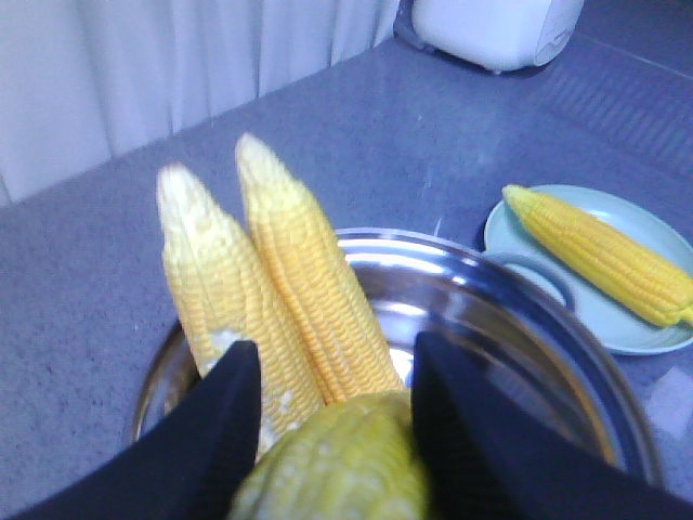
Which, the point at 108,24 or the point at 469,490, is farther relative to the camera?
the point at 108,24

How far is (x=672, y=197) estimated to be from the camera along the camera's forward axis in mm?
609

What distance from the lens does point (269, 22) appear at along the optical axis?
609 millimetres

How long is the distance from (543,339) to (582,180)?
0.385m

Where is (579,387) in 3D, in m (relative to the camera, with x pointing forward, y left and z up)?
(0.278, -0.125, -0.076)

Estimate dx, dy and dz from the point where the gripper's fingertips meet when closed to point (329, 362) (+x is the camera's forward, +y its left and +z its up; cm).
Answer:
(15.8, 0.3, -3.4)

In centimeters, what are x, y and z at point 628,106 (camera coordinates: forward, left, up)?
(75.2, -40.5, 18.3)

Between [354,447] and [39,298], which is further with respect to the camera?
[39,298]

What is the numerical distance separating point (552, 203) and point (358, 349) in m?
0.295

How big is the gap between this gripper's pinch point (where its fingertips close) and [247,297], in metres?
0.123

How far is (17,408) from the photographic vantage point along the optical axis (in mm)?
370

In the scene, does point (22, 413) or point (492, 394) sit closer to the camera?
point (492, 394)

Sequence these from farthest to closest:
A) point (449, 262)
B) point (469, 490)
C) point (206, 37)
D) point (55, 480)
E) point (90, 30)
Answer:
point (206, 37)
point (90, 30)
point (55, 480)
point (449, 262)
point (469, 490)

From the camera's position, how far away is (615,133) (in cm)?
69.8

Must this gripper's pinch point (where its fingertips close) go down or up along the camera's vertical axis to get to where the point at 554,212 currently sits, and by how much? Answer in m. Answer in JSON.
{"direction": "up", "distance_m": 0.053}

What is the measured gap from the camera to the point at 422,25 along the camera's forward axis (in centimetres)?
75.3

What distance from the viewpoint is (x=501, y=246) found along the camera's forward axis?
512 mm

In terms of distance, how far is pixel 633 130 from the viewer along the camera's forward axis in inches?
27.80

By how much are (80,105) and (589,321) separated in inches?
19.22

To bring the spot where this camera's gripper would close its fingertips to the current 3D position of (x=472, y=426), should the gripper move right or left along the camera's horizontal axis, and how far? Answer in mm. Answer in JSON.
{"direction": "right", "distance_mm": 20}

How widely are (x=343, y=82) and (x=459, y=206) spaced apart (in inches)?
10.68

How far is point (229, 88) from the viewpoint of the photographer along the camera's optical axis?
0.642 m

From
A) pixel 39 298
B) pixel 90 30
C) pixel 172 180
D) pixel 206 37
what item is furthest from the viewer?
pixel 206 37

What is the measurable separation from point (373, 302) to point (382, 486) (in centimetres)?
24.1

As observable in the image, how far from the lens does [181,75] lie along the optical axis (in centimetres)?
56.3

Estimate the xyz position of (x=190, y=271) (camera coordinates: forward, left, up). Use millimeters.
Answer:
(232, 63, -14)

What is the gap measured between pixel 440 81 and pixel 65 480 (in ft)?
2.111
